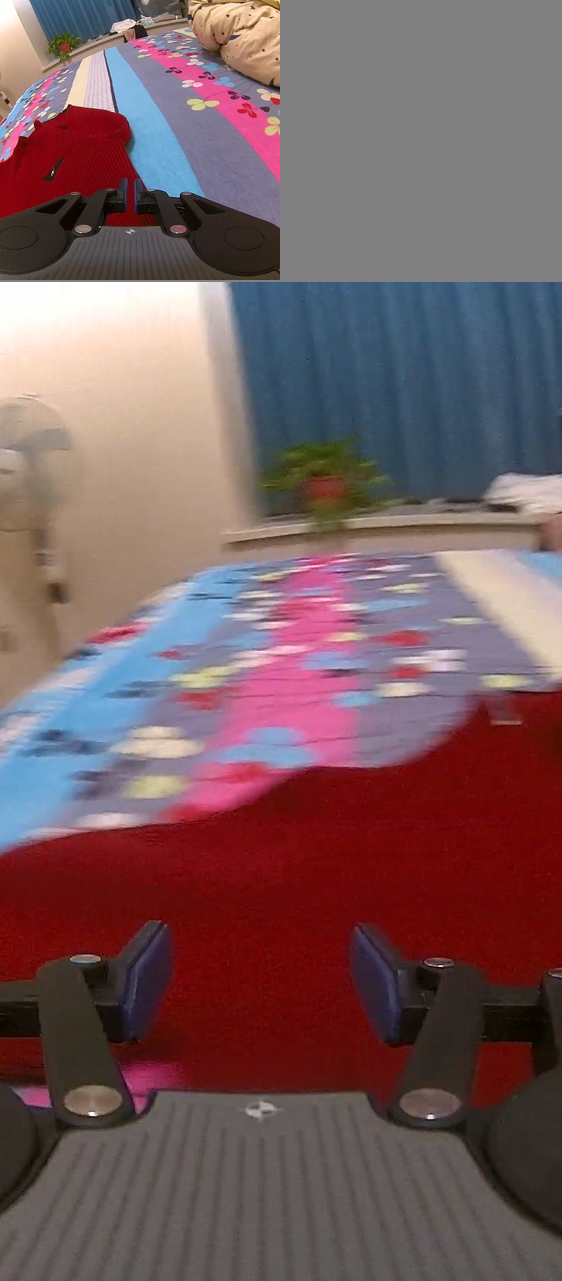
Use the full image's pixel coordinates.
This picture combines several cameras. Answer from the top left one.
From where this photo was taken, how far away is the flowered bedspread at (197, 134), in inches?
That's 11.7 in.
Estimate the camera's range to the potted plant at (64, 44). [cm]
About 158.2 cm from the camera.
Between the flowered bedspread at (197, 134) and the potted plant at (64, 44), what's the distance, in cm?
Looks like 202.5 cm.
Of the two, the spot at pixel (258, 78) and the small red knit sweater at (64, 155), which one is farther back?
The spot at pixel (258, 78) is the farther one.
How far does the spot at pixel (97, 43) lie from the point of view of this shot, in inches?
About 61.4 in from the camera.
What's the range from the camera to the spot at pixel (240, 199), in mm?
Roughly 185 mm from the viewpoint.
